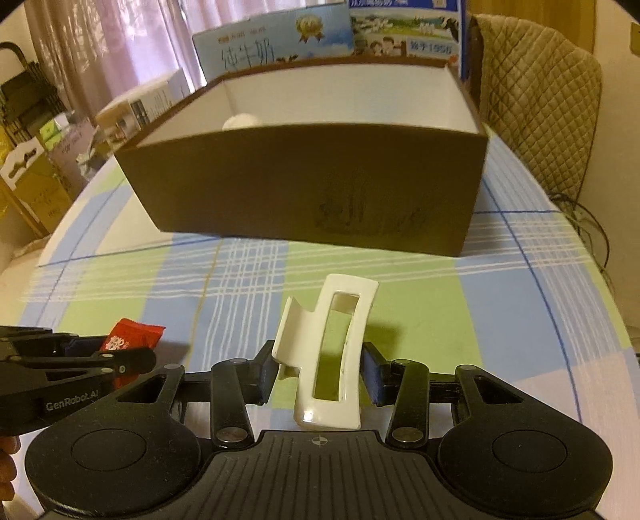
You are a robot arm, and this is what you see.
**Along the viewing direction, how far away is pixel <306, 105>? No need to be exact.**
It's about 39 cm away.

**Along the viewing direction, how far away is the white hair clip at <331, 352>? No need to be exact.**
It's about 20 cm away.

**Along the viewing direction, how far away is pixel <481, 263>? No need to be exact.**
It's about 23 cm away.

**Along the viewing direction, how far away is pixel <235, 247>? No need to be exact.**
It's about 29 cm away.

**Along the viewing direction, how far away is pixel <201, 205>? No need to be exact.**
It's about 27 cm away.

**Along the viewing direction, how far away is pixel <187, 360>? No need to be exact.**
It's about 22 cm away.

